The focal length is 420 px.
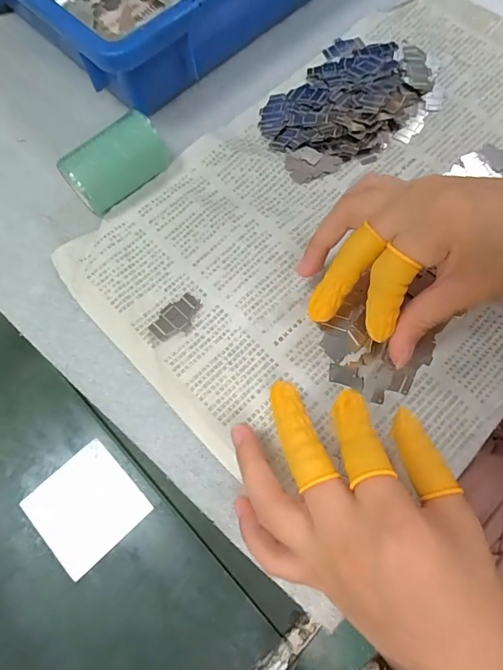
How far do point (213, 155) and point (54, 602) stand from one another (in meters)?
0.30

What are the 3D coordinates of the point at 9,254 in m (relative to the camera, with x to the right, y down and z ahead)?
(-0.165, -0.055, 0.288)

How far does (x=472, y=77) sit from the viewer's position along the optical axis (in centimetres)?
32.8

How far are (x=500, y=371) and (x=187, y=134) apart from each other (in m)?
0.27

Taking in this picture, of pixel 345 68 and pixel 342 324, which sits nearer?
pixel 342 324

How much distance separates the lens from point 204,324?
272 mm

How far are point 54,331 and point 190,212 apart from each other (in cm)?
12.1

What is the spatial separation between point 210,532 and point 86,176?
0.23 metres

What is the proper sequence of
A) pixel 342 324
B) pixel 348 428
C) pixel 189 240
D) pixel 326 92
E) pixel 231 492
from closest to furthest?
1. pixel 348 428
2. pixel 231 492
3. pixel 342 324
4. pixel 189 240
5. pixel 326 92

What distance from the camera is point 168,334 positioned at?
0.27 m

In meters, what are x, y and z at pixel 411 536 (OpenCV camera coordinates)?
(0.063, 0.079, 0.163)

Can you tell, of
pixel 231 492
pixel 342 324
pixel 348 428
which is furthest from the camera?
pixel 342 324

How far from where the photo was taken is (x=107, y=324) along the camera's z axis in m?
0.27

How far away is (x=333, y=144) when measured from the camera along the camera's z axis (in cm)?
31.0

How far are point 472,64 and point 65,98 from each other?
31.7 centimetres

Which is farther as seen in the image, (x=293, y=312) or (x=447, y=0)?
(x=447, y=0)

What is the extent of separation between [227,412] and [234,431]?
0.117ft

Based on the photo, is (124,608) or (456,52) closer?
(124,608)

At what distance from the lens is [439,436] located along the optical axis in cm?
24.2

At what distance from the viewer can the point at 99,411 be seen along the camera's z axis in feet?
0.83

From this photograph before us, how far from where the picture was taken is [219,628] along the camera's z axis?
0.698 feet

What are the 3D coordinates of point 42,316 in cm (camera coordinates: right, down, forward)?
(-13.5, -1.1, 27.1)

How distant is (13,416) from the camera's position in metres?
0.25
